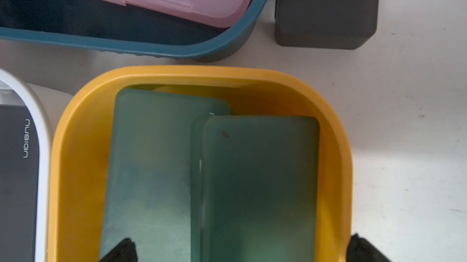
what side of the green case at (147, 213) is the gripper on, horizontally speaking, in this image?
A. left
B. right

B. right

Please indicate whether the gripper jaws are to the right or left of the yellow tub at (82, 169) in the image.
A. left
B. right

B. right

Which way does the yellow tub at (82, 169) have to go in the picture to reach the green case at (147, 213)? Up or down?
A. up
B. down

B. down

